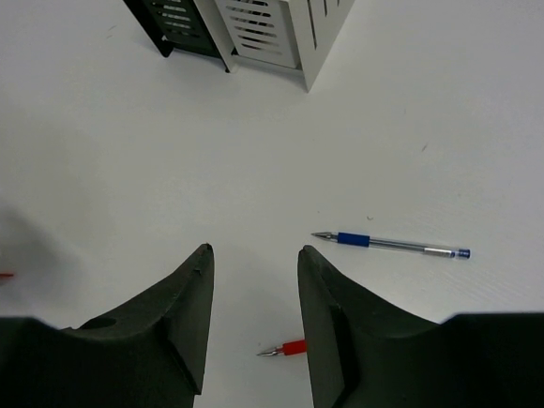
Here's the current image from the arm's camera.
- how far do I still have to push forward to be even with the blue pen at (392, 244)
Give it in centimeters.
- Still 10.8 cm.
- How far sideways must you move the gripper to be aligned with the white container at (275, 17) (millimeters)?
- Roughly 17 mm to the right.
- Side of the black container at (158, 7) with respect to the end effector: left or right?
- Hmm, left.
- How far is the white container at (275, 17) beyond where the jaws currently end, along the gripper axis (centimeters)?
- Estimated 26.6 cm.
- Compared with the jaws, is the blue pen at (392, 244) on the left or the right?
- Looks like right.
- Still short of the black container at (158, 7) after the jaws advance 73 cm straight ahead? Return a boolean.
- false
